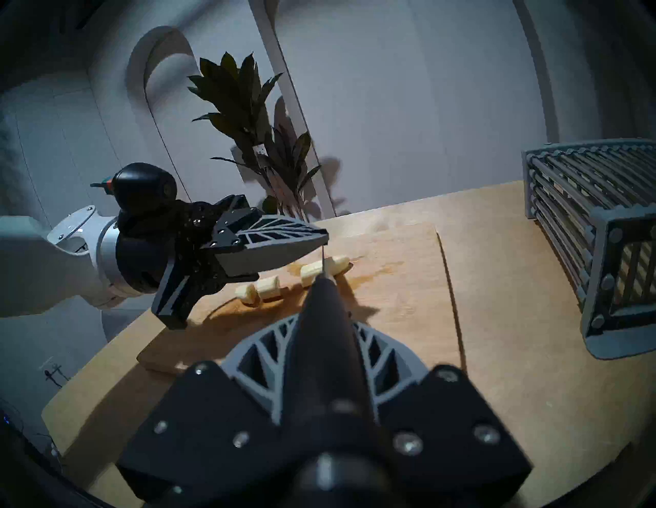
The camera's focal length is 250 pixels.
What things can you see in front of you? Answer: I can see a table, a cutting board with pale cut pieces on it, another robot arm, a leafy plant, a slatted grey container and my own gripper.
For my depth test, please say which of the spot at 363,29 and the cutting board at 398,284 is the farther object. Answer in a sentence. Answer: Given the spot at 363,29 and the cutting board at 398,284, the farther one from the lens is the spot at 363,29.
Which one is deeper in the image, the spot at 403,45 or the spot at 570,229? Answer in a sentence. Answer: Depth comparison of the spot at 570,229 and the spot at 403,45: the farther is the spot at 403,45.
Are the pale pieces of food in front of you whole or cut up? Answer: Cut into pieces
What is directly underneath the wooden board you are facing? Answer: The wooden board is lying on a table.
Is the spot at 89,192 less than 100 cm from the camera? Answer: No.
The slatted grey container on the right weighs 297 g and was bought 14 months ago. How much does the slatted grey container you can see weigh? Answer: The slatted grey container weighs 297 g.
